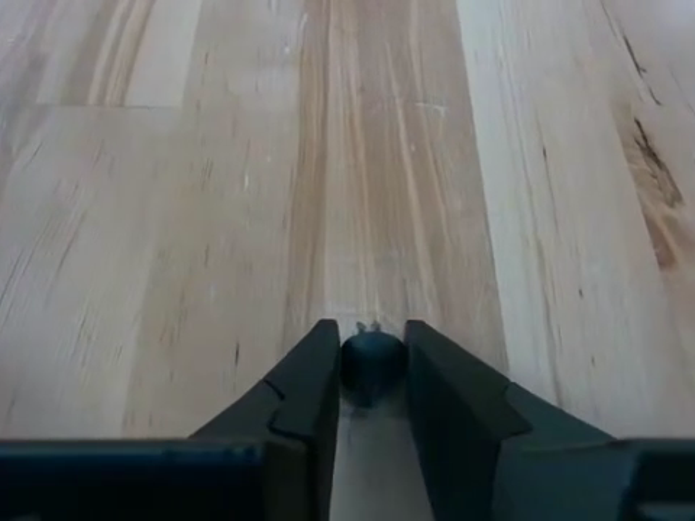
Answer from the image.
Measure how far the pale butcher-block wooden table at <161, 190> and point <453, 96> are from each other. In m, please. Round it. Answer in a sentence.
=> I get 0.09 metres.
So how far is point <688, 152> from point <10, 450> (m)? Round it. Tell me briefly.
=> Best guess: 0.17 metres.
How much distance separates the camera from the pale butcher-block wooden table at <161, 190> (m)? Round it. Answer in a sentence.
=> The camera is 0.12 metres from the pale butcher-block wooden table at <161, 190>.
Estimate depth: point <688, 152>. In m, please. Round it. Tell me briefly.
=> 0.14 metres or so.
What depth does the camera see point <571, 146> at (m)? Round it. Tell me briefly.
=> About 0.14 metres.
